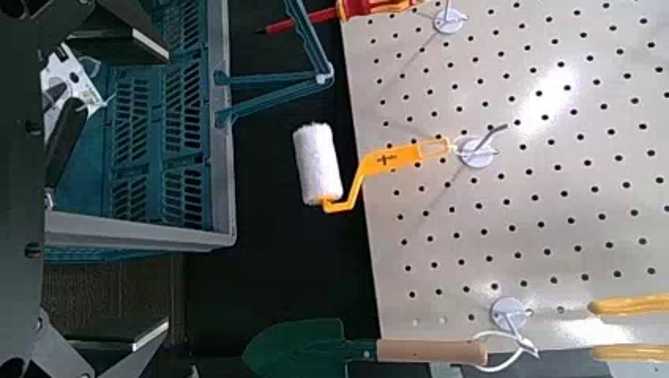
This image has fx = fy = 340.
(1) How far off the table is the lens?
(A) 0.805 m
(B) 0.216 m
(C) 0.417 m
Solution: C
